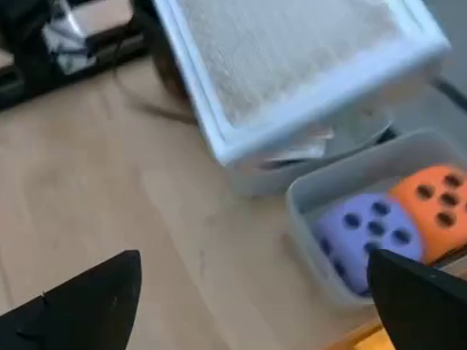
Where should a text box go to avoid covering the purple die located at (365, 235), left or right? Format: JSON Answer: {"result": "left"}
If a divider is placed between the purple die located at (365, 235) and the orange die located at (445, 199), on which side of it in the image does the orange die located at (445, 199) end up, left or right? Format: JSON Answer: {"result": "right"}
